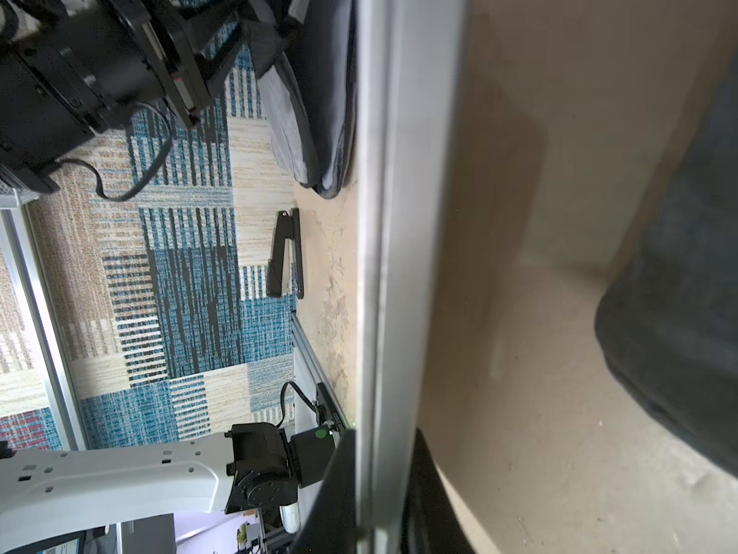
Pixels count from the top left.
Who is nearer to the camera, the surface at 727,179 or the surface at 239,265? The surface at 727,179.
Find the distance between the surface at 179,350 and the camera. 63.4 cm.
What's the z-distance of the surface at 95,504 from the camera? 28.2 cm.
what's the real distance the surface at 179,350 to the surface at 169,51 55.9 cm.
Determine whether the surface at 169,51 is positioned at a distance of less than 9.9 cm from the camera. No.
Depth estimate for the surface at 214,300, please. 63.1 cm.
